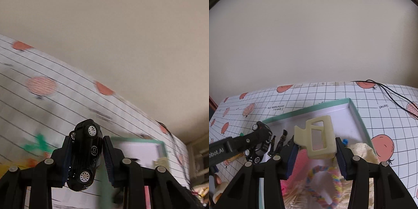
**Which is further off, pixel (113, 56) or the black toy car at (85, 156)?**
pixel (113, 56)

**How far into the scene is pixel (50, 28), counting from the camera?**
27.5 cm

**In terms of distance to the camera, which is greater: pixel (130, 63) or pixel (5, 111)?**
pixel (130, 63)

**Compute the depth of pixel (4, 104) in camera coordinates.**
15.9 cm

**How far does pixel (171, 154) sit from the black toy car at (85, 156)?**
42.2 cm

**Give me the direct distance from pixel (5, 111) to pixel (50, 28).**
27.1 cm

